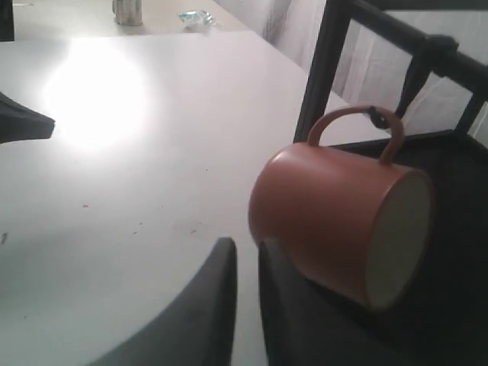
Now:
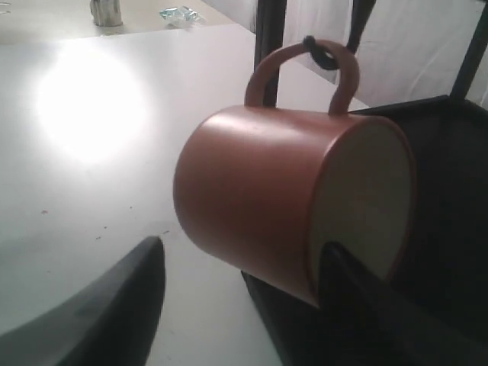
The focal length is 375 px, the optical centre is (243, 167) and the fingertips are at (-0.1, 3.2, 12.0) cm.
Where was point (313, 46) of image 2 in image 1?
[373, 113]
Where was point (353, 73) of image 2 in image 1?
[400, 134]
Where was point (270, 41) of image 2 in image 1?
[319, 94]
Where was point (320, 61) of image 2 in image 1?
[376, 122]
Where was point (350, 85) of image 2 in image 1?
[397, 142]
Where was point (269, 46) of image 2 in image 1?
[318, 97]
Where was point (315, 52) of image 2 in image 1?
[374, 117]
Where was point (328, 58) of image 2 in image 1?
[381, 120]
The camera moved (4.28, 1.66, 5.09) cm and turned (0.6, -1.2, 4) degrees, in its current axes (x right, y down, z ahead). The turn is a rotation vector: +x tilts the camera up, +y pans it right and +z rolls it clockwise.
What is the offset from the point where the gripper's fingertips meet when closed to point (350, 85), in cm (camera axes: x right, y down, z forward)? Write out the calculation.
Same point in image 1: (397, 142)
Lens distortion: small
With the camera's turn undone = (397, 142) rotated by (-0.6, 1.2, -4) degrees = (404, 135)
Parallax in x = 404 − 350 = 54 px
Pixels from centre = 404 − 243 = 161 px
Depth = (focal length × move right − pixels from centre × move ahead) ÷ parallax = (375 × 4.28 − 161 × 5.09) ÷ 54 = (1605 − 819.49) ÷ 54 = 785.51 ÷ 54 = 14.5 cm
Right of the camera = (x − centre x) × depth ÷ focal length = (350 − 243) × 14.5 ÷ 375 = 4.1 cm
Down from the camera = (y − centre y) × depth ÷ focal length = (85 − 167) × 14.5 ÷ 375 = -3.2 cm
Offset = (right, down, depth) − fingertips = (4.1, -3.2, 14.5) − (-0.1, 3.2, 12.0) = (4.2, -6.4, 2.5) cm
Between the fingers? no
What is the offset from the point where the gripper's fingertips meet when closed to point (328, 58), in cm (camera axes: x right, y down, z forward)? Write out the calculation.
Same point in image 1: (381, 120)
Lens distortion: small
With the camera's turn undone = (381, 120) rotated by (-0.6, 1.2, -4) degrees = (386, 114)
Parallax in x = 386 − 328 = 58 px
Pixels from centre = 386 − 243 = 143 px
Depth = (focal length × move right − pixels from centre × move ahead) ÷ parallax = (375 × 4.28 − 143 × 5.09) ÷ 58 = (1605 − 727.87) ÷ 58 = 877.13 ÷ 58 = 15.1 cm
Right of the camera = (x − centre x) × depth ÷ focal length = (328 − 243) × 15.1 ÷ 375 = 3.4 cm
Down from the camera = (y − centre y) × depth ÷ focal length = (58 − 167) × 15.1 ÷ 375 = -4.4 cm
Offset = (right, down, depth) − fingertips = (3.4, -4.4, 15.1) − (-0.1, 3.2, 12.0) = (3.5, -7.6, 3.1) cm
Between the fingers? no
